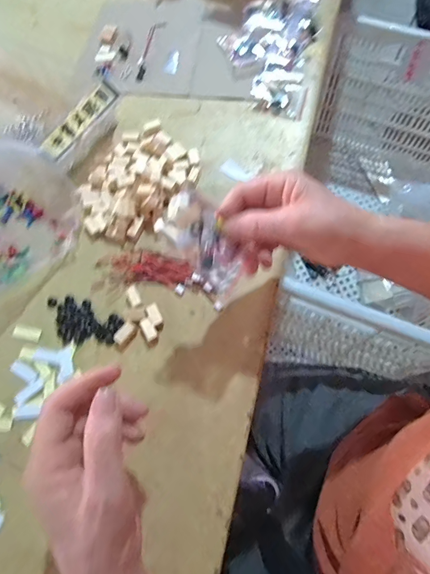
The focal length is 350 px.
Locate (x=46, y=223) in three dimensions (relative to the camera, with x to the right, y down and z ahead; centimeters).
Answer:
(-19.3, -7.4, 41.2)

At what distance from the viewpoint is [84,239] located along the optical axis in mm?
399

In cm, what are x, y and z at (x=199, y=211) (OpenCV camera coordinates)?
(-1.2, -6.0, 27.7)

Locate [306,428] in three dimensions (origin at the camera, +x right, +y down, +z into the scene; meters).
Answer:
(0.126, 0.192, 0.494)

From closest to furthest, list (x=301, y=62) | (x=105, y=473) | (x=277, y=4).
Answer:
(x=105, y=473), (x=301, y=62), (x=277, y=4)

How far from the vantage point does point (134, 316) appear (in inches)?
14.15

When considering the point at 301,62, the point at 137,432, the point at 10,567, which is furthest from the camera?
the point at 301,62

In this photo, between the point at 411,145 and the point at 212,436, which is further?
the point at 411,145

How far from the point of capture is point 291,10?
50.7 cm

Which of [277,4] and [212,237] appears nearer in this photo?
[212,237]

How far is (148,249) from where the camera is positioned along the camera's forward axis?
389 mm

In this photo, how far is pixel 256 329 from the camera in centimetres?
35.1

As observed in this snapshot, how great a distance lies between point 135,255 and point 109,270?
32 millimetres

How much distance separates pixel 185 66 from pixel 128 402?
469 mm

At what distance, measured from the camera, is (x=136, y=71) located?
493mm

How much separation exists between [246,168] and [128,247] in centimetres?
17.1

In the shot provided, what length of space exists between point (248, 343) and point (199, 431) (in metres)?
0.089

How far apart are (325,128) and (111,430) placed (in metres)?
0.940

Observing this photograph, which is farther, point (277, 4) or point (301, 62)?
point (277, 4)

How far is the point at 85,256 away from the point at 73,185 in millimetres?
93

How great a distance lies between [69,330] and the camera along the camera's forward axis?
1.195 feet

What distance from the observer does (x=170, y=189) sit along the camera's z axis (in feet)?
1.299

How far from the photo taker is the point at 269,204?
0.281 metres
